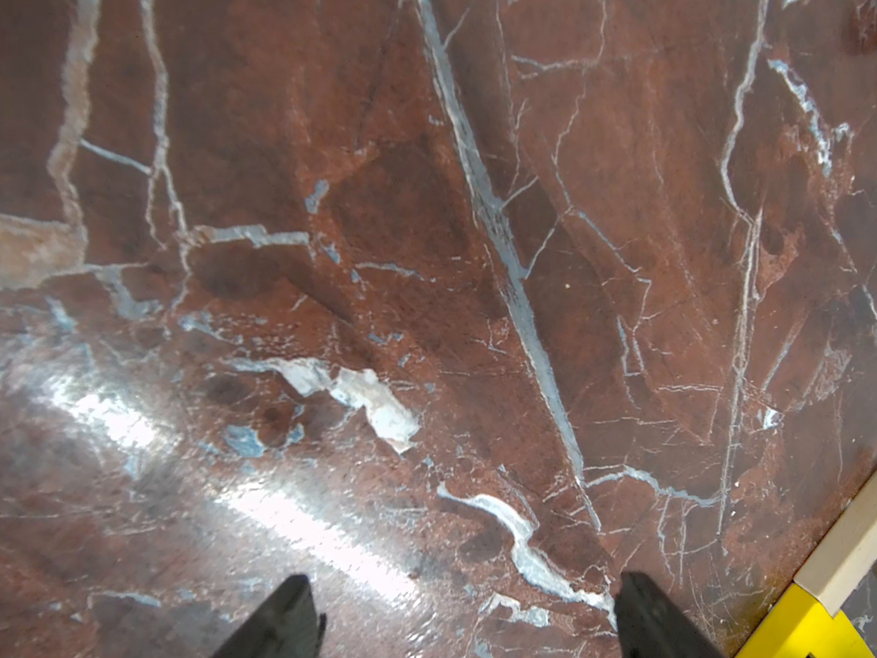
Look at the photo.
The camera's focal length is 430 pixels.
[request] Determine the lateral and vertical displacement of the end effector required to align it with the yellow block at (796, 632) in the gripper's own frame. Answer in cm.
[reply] The sideways and vertical offset from the gripper's axis to the yellow block at (796, 632) is 18.3 centimetres right and 14.7 centimetres down.
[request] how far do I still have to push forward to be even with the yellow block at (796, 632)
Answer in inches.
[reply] Moving straight along its axis, the tool tip reaches the level of the yellow block at (796, 632) after 3.3 inches.
